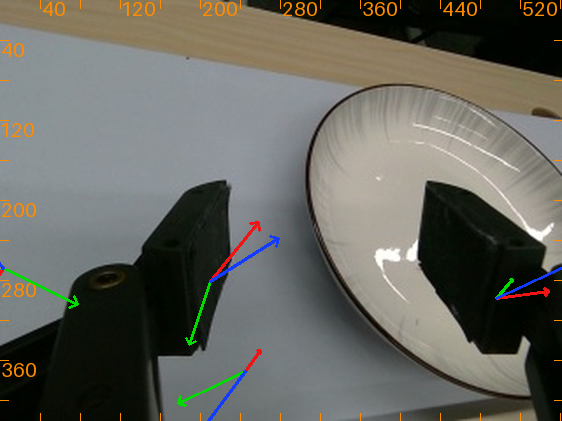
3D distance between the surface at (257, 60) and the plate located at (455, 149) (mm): 160
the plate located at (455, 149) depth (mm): 248
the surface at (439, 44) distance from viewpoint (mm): 1525
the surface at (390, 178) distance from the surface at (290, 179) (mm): 62
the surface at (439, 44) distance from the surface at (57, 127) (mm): 1664
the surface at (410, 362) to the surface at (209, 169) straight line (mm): 139
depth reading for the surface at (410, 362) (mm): 177
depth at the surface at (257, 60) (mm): 292
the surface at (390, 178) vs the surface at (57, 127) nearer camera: surface at (57, 127)
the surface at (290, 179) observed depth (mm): 216
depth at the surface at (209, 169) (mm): 205
